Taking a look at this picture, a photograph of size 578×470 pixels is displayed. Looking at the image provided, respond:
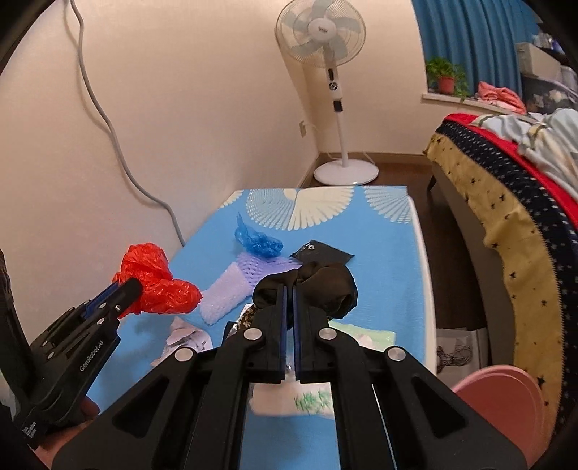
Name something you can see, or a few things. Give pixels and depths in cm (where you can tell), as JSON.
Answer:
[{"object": "black pouch", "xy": [323, 255], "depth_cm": 35.8}, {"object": "purple foam net", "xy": [249, 277]}]

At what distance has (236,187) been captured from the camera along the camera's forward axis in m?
0.634

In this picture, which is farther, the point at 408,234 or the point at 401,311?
the point at 408,234

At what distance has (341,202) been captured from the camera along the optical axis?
1.533 feet

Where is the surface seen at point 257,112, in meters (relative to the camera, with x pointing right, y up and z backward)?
(-0.111, 0.449, -0.703)

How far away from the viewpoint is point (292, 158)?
105.2 cm

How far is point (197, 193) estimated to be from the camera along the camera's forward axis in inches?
19.13

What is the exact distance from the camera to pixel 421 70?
87.9 cm

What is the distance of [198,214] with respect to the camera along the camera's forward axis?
0.494 m

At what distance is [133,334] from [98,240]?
168mm

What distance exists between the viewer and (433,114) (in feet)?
3.416

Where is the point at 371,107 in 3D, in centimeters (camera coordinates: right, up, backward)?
(52.4, 82.1, -116.2)

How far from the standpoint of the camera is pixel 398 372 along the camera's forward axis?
5.6 centimetres

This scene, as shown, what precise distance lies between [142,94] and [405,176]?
135.7cm

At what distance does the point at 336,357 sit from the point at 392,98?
1.496 meters

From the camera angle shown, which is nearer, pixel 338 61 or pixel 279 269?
pixel 279 269

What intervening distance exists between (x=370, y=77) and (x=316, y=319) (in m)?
1.458
